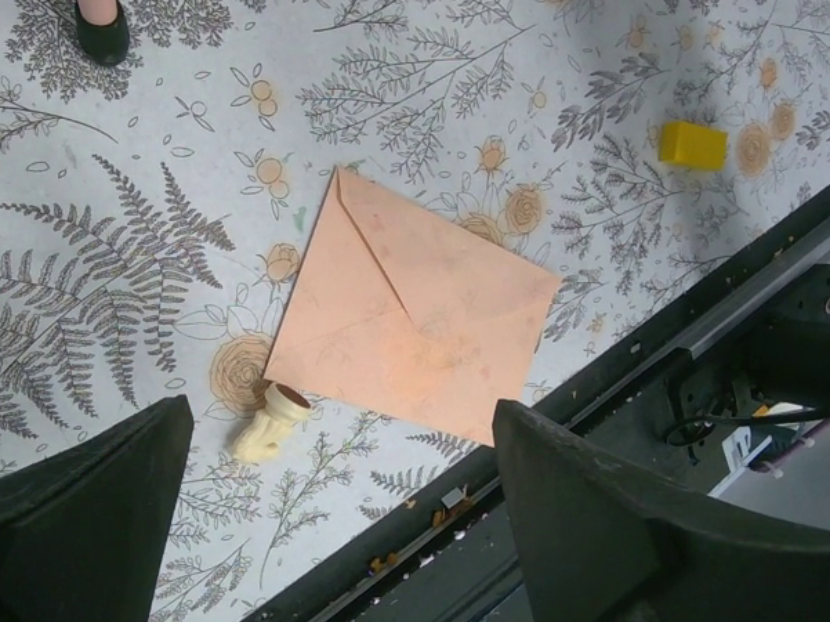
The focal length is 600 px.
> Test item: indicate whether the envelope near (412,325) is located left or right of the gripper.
right
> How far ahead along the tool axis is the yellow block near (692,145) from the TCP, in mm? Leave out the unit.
267
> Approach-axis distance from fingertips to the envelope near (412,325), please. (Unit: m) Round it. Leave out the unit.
0.13
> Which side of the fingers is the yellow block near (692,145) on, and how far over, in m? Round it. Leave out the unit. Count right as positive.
0.23
